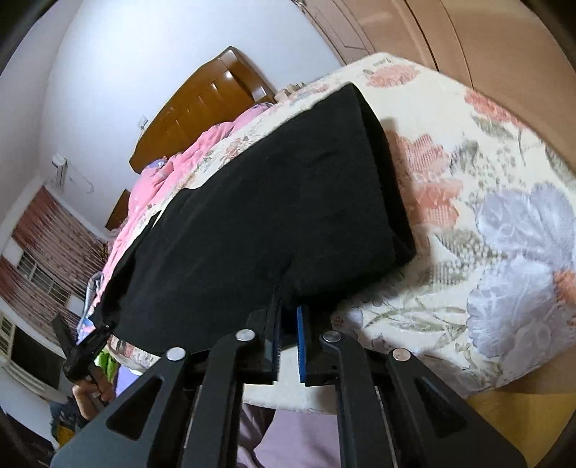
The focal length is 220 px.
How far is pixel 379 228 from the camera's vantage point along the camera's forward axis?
0.339ft

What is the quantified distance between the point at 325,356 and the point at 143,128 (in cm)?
263.6

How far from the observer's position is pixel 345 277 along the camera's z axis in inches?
4.08

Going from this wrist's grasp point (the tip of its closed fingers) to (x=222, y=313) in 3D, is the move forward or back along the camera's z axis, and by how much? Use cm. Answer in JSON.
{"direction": "forward", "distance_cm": 3.0}

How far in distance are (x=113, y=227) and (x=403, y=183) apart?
4445 millimetres

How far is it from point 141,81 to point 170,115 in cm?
54.1

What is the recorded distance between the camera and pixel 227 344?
0.232ft

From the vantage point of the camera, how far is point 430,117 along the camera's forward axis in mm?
153

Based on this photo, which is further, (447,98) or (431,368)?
(447,98)

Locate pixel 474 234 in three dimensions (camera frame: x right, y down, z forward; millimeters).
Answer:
(100, -3, 89)

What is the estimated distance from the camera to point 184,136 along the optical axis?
1717mm

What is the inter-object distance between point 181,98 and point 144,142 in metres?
0.723

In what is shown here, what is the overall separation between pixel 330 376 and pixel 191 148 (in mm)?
1777

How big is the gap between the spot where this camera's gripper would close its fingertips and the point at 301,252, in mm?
30

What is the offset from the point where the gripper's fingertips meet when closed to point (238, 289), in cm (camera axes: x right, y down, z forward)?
(-3.8, 0.0, 2.7)

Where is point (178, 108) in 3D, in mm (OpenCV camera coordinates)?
(-998, -1181, 1562)

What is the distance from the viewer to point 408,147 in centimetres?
15.2

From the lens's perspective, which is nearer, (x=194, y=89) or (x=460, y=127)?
(x=460, y=127)

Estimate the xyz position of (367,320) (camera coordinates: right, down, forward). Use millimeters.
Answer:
(40, 42, 106)

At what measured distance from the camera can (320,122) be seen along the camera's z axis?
183mm

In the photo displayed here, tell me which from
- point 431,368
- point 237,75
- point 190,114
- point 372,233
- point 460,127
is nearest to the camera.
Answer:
point 431,368

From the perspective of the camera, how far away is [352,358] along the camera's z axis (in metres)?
0.064

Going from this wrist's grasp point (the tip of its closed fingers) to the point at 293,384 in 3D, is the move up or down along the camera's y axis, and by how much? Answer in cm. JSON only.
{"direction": "down", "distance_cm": 4.8}

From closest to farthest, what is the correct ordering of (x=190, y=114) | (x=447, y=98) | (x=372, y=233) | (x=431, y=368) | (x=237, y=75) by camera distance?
1. (x=431, y=368)
2. (x=372, y=233)
3. (x=447, y=98)
4. (x=237, y=75)
5. (x=190, y=114)

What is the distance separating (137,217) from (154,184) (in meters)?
0.302

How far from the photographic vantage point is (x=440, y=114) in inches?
5.78
